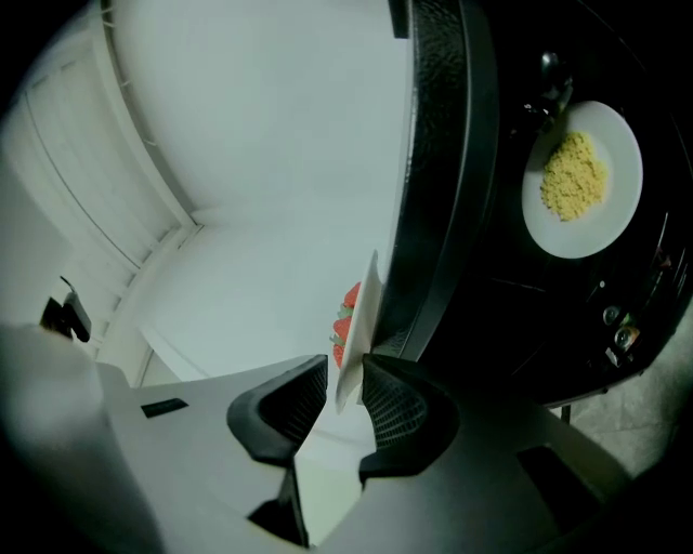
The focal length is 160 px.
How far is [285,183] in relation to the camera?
77.9 cm

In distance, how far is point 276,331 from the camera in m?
0.628

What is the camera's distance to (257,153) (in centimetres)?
66.1

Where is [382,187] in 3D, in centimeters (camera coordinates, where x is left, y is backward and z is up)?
(-17.0, -68.9, 39.9)

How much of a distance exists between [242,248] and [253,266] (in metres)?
0.219

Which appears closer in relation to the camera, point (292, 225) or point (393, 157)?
point (393, 157)

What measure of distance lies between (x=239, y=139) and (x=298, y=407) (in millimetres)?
1058

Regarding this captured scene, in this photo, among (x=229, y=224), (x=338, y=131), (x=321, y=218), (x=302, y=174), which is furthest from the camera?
(x=229, y=224)

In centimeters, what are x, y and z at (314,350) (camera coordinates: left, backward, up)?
(11.7, -57.8, -28.4)

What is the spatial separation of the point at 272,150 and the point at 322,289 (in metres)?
0.719

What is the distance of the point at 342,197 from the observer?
780mm

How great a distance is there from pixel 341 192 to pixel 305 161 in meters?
0.225

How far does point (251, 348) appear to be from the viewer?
593 mm

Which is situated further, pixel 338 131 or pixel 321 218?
pixel 321 218

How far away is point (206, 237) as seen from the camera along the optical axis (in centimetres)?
108.9

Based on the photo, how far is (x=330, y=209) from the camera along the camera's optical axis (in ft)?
2.783

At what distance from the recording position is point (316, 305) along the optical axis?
681 mm

